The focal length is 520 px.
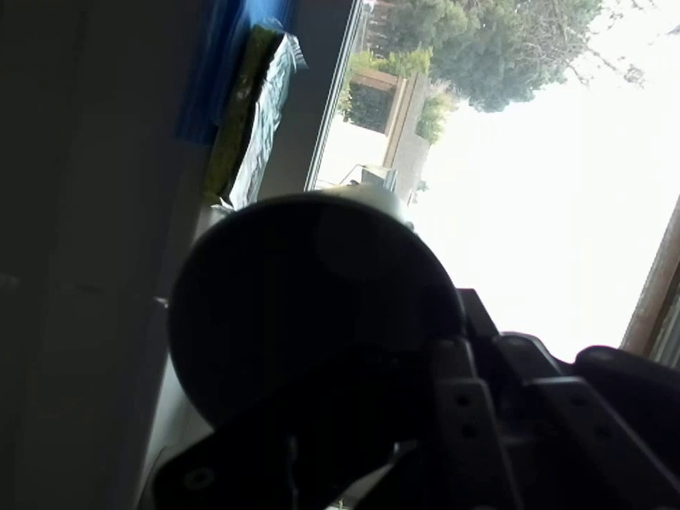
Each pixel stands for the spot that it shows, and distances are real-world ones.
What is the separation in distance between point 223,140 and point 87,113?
9.8cm

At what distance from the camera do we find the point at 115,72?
0.342m

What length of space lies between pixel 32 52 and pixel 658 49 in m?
0.548

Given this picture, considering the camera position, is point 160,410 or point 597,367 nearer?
point 597,367

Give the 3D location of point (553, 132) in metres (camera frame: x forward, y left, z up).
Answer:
(0.526, -0.219, 0.126)

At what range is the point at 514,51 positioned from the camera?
1.663ft

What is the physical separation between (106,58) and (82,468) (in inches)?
11.54

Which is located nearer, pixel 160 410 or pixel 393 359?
pixel 393 359

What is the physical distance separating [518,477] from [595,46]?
540 mm

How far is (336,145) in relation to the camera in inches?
20.25

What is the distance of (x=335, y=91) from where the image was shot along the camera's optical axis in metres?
0.442

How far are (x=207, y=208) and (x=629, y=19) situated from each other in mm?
452

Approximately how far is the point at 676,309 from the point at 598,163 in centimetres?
16.9

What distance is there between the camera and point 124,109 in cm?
34.5

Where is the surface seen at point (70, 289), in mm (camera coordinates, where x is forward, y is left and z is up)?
(372, 189, -24)

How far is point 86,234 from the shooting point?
1.192ft

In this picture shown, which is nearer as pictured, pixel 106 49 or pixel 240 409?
pixel 240 409

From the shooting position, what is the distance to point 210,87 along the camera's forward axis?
31.1 cm

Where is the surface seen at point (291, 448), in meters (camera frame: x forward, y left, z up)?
(0.092, 0.009, -0.034)

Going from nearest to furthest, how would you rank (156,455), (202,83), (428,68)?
(202,83) < (156,455) < (428,68)

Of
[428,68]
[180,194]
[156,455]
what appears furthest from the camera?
[428,68]

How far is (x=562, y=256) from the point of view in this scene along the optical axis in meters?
0.549

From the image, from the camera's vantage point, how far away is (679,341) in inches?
20.39
